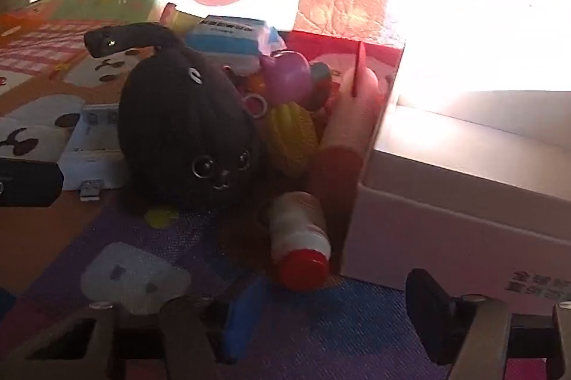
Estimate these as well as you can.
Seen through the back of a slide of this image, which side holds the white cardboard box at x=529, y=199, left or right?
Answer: Left.
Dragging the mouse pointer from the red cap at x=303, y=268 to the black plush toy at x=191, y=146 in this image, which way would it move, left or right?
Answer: Left.
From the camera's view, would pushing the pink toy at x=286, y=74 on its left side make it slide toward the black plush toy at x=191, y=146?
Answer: No.
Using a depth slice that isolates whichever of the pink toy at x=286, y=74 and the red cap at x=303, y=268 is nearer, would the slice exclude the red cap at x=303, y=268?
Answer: No.
